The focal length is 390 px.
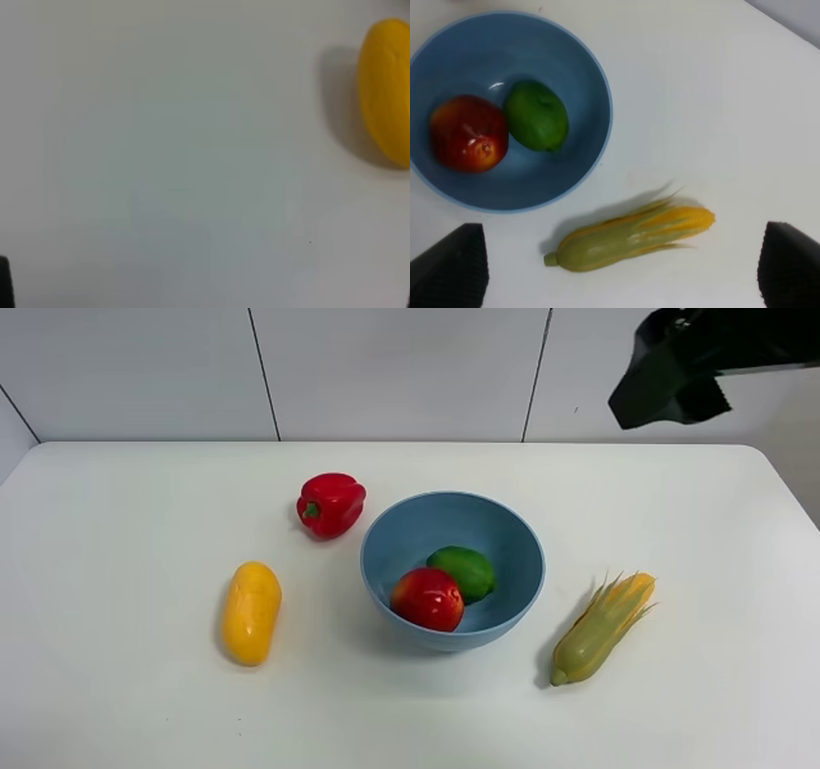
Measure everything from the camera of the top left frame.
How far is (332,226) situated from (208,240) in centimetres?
10.4

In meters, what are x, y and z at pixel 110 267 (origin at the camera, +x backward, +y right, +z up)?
(-0.302, -0.073, -0.087)

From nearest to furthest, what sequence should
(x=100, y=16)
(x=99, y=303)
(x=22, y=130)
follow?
(x=99, y=303)
(x=22, y=130)
(x=100, y=16)

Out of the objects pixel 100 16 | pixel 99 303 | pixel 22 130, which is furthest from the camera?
pixel 100 16

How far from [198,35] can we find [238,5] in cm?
5.9

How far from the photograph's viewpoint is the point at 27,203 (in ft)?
1.032

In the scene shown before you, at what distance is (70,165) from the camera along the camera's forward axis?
0.330 meters

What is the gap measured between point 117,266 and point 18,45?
0.756 feet

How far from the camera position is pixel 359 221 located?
0.335 m

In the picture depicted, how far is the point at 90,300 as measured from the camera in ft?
0.957

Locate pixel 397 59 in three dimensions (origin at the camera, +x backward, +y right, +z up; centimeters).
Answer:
(-33.4, 15.8, 7.8)

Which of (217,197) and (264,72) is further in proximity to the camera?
(264,72)

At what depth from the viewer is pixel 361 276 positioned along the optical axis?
1.030 feet

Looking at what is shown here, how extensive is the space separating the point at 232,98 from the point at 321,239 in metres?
0.146

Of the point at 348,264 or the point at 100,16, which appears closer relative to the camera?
the point at 348,264

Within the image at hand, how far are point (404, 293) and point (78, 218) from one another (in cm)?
25.6

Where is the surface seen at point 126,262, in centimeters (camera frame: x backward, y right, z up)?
(-30.4, -6.1, -8.3)

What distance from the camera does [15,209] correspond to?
312 mm

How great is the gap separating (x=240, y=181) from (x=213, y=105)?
0.252 feet

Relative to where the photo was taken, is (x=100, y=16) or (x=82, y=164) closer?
(x=82, y=164)

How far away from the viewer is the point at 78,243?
306mm

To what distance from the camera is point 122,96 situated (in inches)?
14.15

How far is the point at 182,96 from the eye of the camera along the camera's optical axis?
366 millimetres
